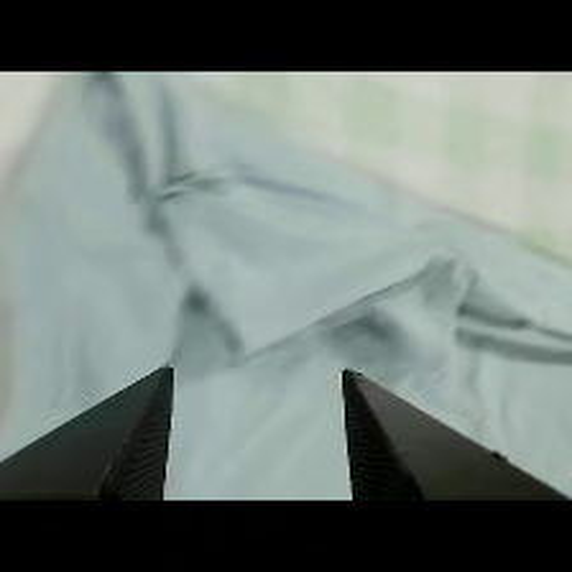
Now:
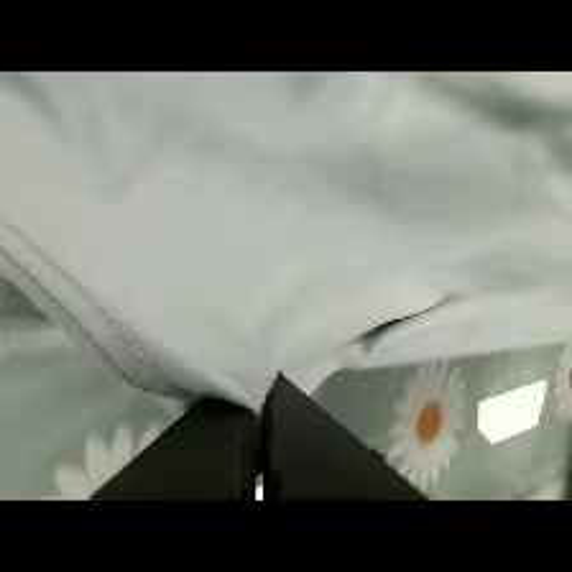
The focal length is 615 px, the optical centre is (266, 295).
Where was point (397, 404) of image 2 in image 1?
out of view
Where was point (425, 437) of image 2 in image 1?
out of view
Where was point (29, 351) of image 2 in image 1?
out of view
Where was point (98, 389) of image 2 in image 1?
out of view
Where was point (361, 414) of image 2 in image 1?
out of view
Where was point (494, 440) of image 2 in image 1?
out of view
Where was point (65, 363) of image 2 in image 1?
out of view
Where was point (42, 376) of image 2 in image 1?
out of view
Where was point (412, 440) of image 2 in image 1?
out of view
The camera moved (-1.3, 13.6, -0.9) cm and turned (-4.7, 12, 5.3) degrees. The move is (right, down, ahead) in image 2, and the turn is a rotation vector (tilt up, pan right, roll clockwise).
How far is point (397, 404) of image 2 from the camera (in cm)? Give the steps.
Match in image 1: out of view, so can't triangulate
Estimated depth ≈ 54.0 cm
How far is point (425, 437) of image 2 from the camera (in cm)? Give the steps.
Match in image 1: out of view, so can't triangulate
Estimated depth ≈ 56.9 cm
